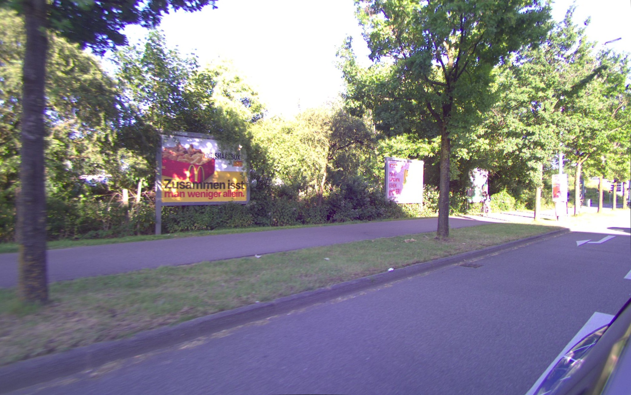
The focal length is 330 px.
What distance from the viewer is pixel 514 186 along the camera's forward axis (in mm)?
31485

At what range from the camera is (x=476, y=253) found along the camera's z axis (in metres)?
8.20

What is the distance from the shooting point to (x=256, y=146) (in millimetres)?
13978

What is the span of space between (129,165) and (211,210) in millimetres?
3743

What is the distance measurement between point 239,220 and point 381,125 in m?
7.37

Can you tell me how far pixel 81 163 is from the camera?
11470 millimetres

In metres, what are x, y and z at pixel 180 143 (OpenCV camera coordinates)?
(-5.18, -1.91, 12.94)

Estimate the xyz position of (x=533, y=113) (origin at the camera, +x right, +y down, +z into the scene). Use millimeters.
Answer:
(12153, -4212, 17861)

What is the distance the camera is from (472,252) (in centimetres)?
804

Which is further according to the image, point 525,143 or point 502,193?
point 502,193

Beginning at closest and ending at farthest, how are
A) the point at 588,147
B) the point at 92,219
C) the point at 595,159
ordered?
the point at 92,219 → the point at 588,147 → the point at 595,159

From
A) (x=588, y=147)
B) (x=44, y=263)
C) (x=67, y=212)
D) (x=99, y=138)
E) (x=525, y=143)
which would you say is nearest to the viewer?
(x=44, y=263)

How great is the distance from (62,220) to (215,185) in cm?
530

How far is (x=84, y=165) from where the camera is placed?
10734 millimetres

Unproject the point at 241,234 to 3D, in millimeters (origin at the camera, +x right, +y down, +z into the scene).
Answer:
(-2127, 1194, 9909)

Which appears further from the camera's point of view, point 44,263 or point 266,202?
point 266,202

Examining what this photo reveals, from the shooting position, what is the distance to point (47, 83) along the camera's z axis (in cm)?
385

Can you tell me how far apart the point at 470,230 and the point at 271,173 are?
837 centimetres

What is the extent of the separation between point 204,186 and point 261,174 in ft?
8.02

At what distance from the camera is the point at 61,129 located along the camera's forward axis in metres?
9.29

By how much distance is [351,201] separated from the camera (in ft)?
58.0

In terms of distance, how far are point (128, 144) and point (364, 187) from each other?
42.2ft
